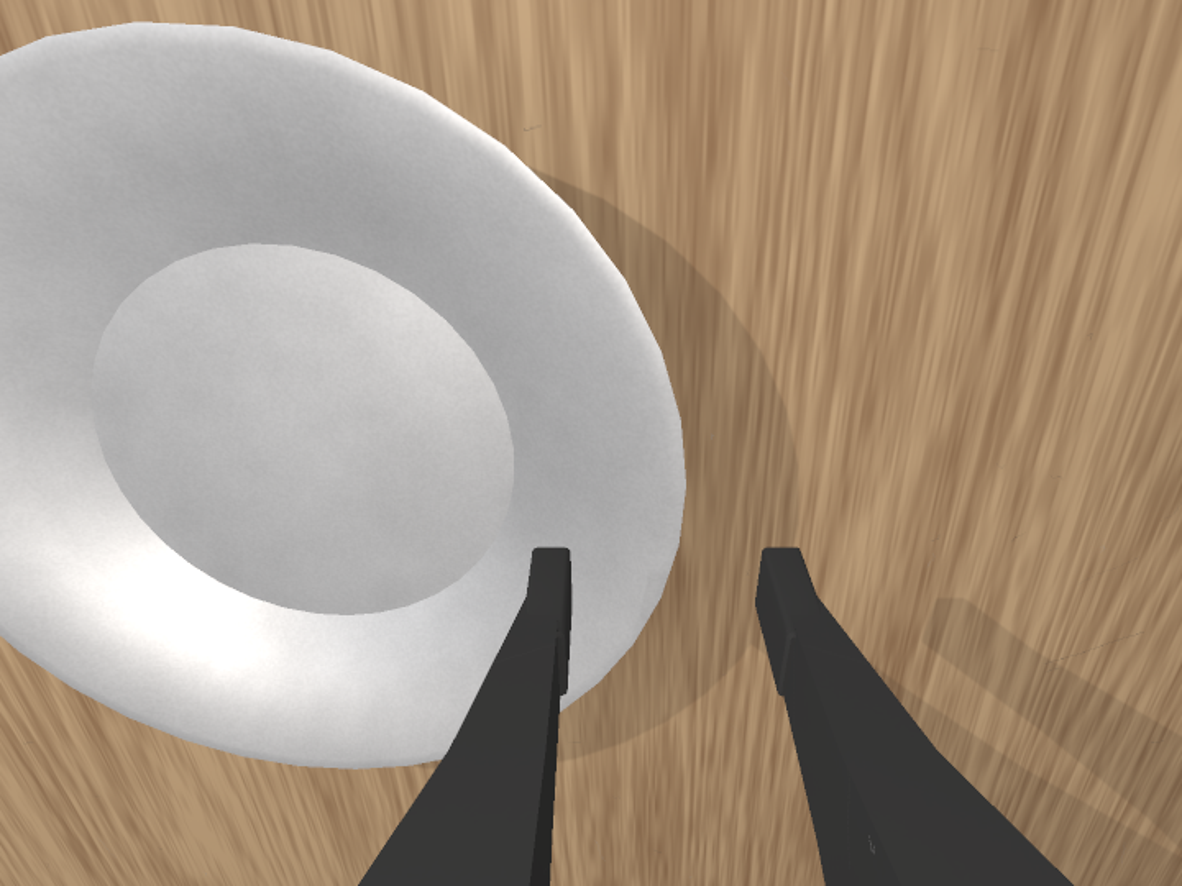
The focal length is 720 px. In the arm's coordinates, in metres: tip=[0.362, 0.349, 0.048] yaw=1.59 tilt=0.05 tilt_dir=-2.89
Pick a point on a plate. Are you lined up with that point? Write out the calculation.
Plate: at (304, 397)
Where the gripper would land: (659, 529)
Error right in the image ≈ -0.072 m
Error up in the image ≈ 0.020 m
Image right, in the arm's axes = (cos(yaw), sin(yaw)) = (cos(1.59), sin(1.59)) = (-0.019, 1.000)
Image up, in the arm's axes = (-sin(yaw), cos(yaw)) = (-1.000, -0.019)
Move = error right · image right + error up · image up = -0.072 · (-0.019, 1.000) + 0.020 · (-1.000, -0.019) = (-0.019, -0.072) m
Target = tip + move = (0.362, 0.349) + (-0.019, -0.072) = (0.343, 0.277) m
Length of the move = √((-0.019)² + (-0.072)²) = 0.074 m
Lined up (within 0.02 m)? 0.074 ≥ 0.02, so no
